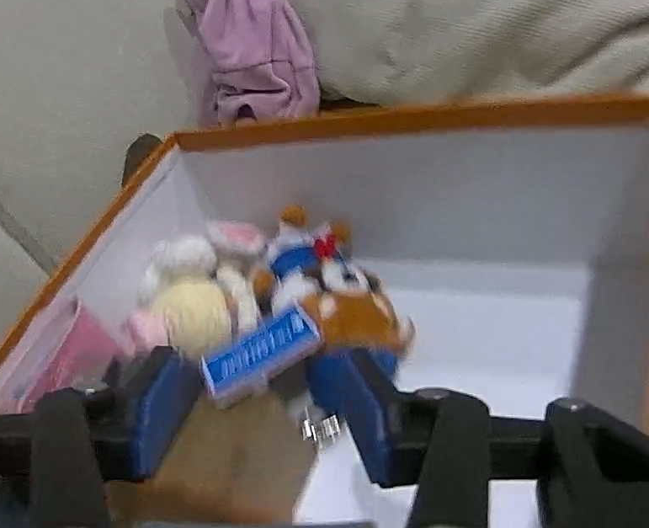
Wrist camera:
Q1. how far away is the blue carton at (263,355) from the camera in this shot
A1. Close to 29.4 cm.

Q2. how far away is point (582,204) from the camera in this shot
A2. Close to 30.0 cm.

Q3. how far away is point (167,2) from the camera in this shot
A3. Close to 57.6 cm.

